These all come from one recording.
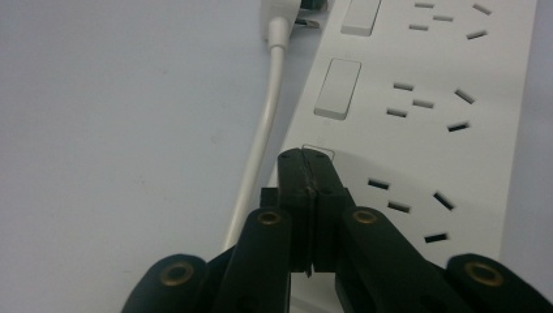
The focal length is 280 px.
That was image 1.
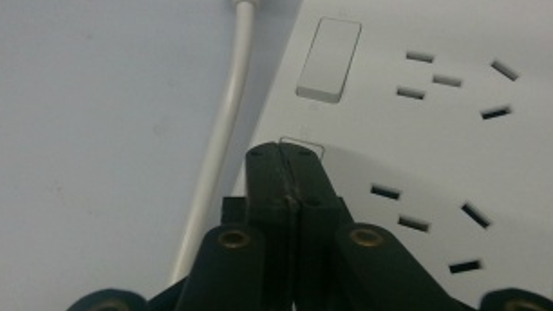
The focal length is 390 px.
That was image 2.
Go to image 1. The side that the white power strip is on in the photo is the right.
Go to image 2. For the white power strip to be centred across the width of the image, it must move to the left.
